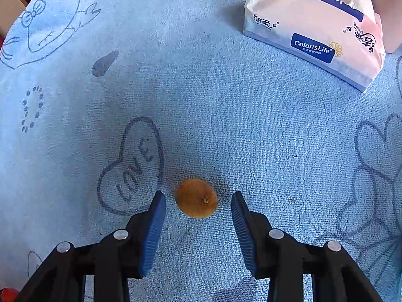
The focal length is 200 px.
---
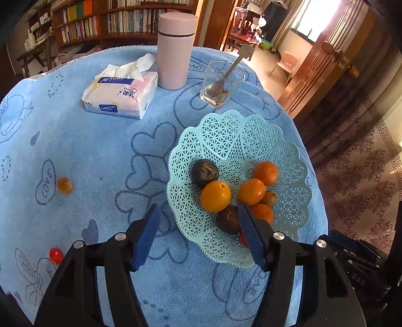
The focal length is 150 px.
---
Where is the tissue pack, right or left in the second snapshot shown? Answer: Left.
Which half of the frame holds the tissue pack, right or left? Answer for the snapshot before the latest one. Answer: Right.
